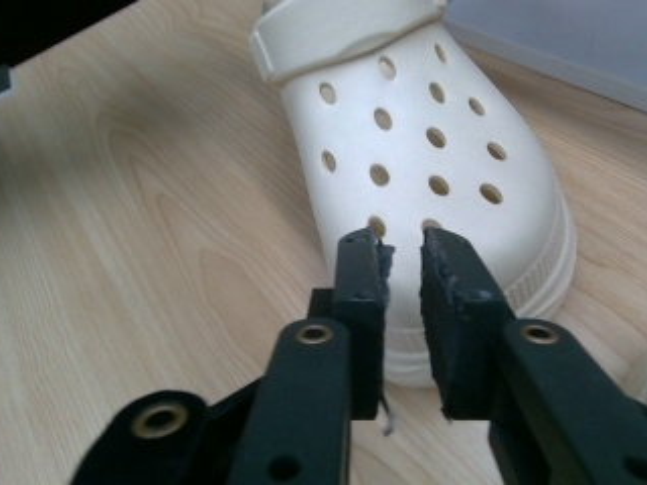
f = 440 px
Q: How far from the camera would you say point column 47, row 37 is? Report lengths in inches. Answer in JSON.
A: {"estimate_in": 18}
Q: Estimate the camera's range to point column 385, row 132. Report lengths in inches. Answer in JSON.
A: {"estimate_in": 6}
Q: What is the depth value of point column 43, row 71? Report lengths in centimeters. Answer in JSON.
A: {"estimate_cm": 40}
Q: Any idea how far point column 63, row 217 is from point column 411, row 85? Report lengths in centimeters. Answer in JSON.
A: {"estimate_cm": 23}
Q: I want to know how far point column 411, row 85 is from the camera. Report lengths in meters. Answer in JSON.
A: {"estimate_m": 0.16}
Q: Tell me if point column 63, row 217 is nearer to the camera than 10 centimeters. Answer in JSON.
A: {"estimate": false}
